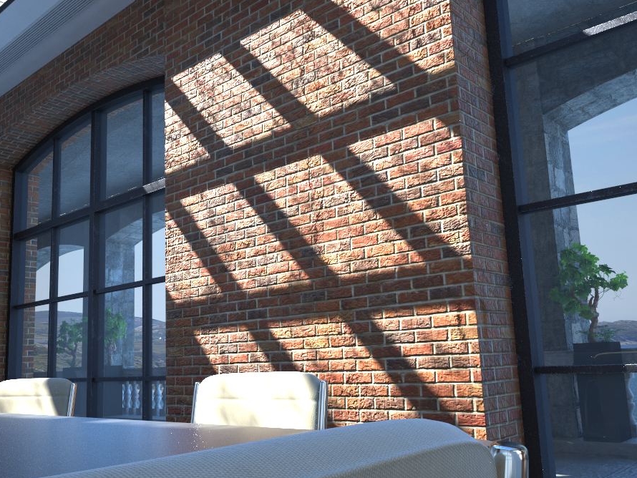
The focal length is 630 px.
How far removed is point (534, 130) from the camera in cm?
339

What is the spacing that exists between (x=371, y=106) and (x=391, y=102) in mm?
138

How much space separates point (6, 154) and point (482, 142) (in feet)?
19.4

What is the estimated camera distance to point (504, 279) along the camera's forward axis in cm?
325

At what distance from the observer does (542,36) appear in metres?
3.42

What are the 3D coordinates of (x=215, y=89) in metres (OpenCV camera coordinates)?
(-0.72, -1.05, 4.45)

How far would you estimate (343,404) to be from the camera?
3.41 metres

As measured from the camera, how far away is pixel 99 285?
6096 mm

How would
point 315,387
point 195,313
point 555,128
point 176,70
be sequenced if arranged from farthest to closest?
1. point 176,70
2. point 195,313
3. point 555,128
4. point 315,387

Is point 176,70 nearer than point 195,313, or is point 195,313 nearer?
point 195,313

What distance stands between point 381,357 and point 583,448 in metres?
1.04

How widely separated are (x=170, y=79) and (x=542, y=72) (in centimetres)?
273

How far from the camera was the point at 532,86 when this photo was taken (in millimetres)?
3426

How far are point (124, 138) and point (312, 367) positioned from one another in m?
3.55

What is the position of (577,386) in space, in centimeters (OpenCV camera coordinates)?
(126, 71, 309)

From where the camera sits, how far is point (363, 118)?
3.54 metres

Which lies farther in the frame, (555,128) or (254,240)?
(254,240)

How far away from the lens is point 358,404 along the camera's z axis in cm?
334

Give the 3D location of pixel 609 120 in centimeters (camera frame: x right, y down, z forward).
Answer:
(142, -58, 314)

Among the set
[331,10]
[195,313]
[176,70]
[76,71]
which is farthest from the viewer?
[76,71]

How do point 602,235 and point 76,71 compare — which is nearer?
point 602,235

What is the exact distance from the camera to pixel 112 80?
5.85 m

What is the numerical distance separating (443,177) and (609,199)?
80 centimetres
